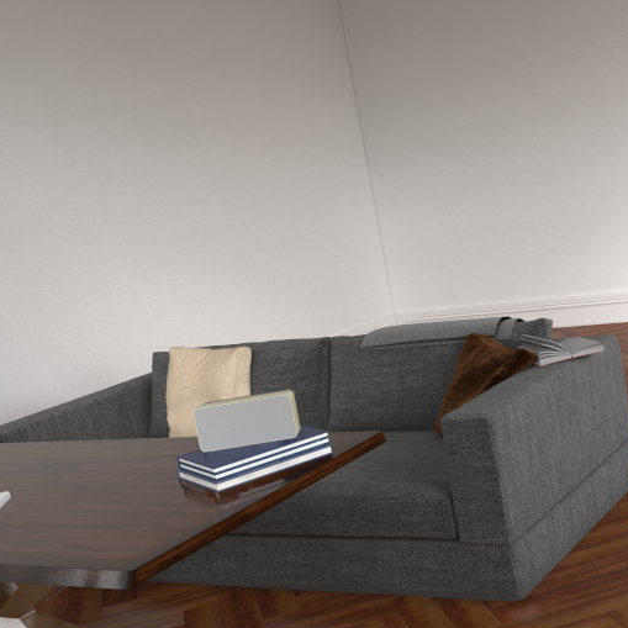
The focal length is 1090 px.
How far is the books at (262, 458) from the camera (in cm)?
302.6
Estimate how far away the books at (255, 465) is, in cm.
301.4
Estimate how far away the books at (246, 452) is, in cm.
302.4
